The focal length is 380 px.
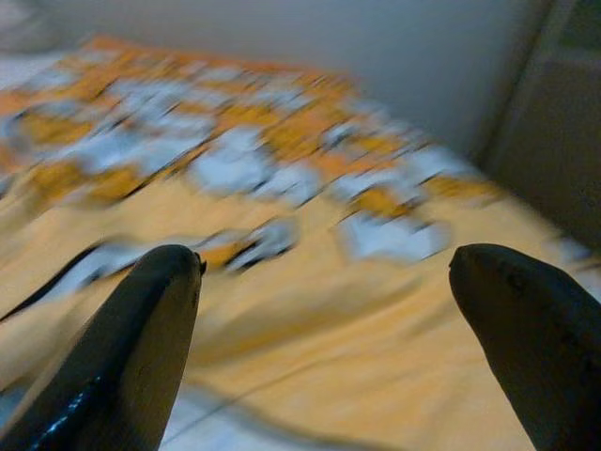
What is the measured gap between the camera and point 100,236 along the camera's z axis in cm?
34.1

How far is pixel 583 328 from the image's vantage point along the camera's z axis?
62 mm

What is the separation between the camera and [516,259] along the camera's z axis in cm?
8.3

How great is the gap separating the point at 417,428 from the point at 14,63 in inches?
43.48

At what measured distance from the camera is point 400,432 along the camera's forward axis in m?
0.236

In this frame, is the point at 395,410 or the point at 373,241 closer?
the point at 395,410

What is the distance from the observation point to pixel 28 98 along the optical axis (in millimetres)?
659

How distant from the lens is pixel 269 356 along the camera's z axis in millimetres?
263

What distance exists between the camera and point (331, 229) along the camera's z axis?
1.357 feet

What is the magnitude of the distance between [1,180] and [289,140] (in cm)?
40.6

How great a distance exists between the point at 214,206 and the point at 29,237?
0.565 feet

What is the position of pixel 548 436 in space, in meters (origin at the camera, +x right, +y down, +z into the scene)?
(0.045, 0.039, 0.070)

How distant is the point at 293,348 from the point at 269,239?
0.132 metres

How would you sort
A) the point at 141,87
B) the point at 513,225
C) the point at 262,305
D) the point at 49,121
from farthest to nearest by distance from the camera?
1. the point at 141,87
2. the point at 49,121
3. the point at 513,225
4. the point at 262,305

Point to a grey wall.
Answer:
(311, 37)

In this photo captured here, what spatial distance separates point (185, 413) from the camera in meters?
0.223

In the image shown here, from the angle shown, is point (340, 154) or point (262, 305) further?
point (340, 154)

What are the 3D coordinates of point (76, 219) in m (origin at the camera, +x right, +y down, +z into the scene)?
(-0.214, -0.003, 0.361)
